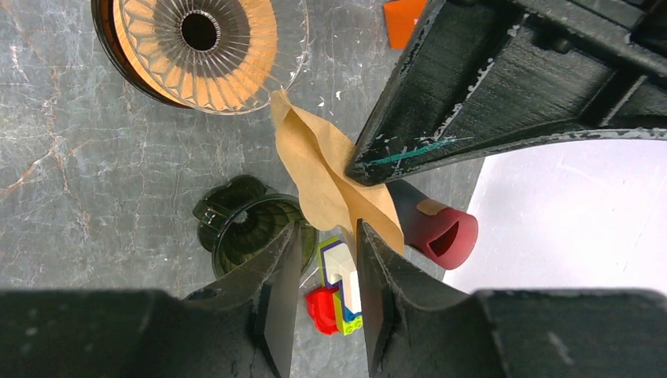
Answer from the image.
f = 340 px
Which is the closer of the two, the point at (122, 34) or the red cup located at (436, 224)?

the point at (122, 34)

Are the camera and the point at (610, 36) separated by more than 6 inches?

no

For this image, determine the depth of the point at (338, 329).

~18.7 inches

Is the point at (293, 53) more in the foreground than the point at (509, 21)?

no

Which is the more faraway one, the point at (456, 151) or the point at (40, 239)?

the point at (40, 239)

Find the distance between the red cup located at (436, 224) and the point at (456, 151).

~11.3 inches

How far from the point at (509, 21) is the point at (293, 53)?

~5.5 inches

